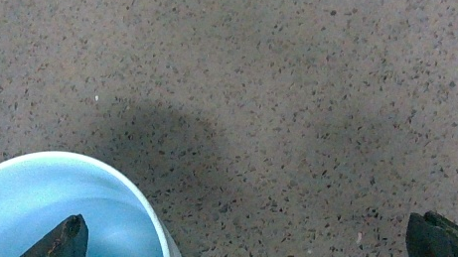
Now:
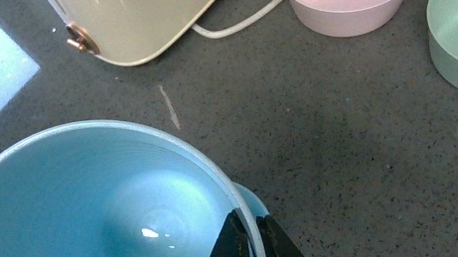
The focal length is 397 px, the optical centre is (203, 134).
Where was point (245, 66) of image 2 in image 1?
out of view
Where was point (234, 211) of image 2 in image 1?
on the gripper
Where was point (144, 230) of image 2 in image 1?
out of view
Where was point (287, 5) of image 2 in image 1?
out of view
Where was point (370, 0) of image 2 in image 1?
out of view
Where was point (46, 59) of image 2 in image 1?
out of view
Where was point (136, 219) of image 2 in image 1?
out of view
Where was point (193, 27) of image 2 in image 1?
out of view
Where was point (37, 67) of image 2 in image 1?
out of view
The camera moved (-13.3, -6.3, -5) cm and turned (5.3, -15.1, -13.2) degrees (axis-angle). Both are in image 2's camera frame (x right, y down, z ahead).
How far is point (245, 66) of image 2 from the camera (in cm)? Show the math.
Same point in image 1: out of view, so can't triangulate
Depth: about 36.9 cm
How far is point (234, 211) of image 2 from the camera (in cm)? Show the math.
Same point in image 1: it moves with the camera, so can't triangulate
Depth: about 9.6 cm
